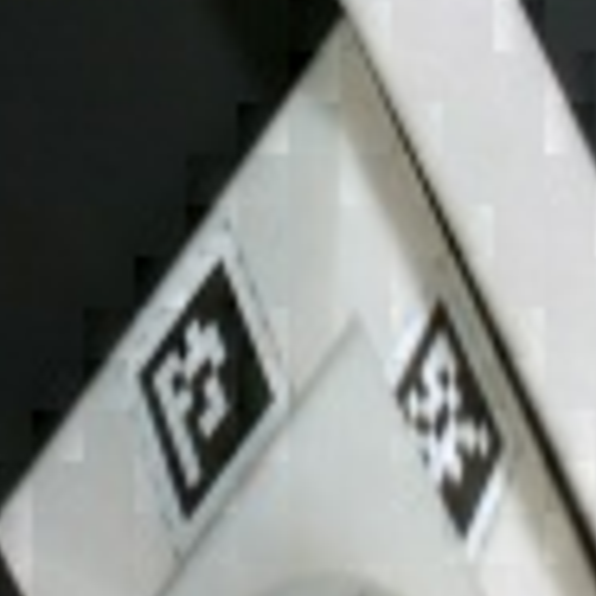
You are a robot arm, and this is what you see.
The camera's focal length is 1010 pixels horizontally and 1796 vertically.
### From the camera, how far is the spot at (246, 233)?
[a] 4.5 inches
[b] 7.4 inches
b

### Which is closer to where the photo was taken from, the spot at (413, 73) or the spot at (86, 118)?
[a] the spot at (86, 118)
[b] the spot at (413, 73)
b

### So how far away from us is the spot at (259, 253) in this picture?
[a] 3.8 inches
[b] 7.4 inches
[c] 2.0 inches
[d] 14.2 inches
b

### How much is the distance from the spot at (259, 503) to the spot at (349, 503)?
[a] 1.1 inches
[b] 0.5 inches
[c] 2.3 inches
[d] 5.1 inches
b

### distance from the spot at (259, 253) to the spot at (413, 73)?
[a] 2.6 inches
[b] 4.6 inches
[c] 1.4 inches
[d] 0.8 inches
c

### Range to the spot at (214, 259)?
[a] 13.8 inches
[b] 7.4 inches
b

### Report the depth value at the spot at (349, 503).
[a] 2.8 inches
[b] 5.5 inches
b

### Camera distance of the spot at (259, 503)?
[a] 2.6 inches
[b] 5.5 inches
b

